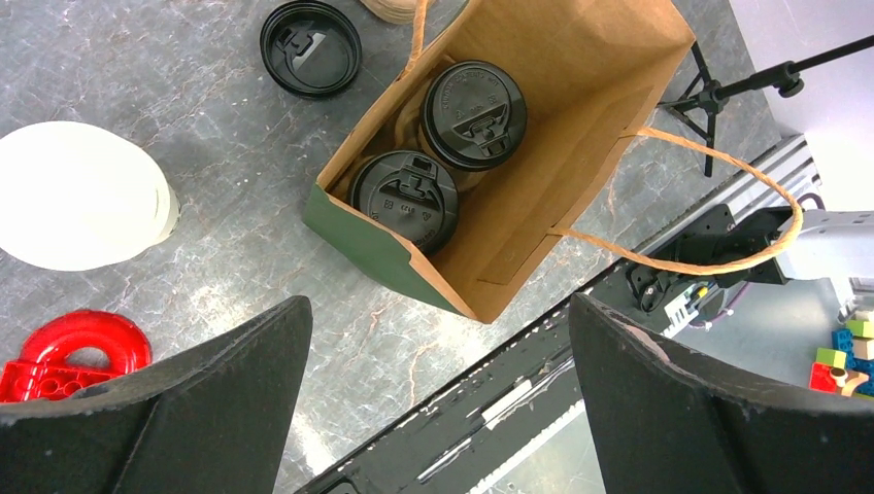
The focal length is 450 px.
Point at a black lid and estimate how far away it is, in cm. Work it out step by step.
Location: (310, 41)
Edge pixels: (261, 48), (361, 48)
Size in the image = 361 − 261 = 100 px
Actual size ≈ 9.2 cm
Distance = focal length × actual size ÷ size in the image = 450 × 9.2 ÷ 100 = 41.4 cm
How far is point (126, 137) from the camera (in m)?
0.395
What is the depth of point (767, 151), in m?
0.677
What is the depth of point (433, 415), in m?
0.492
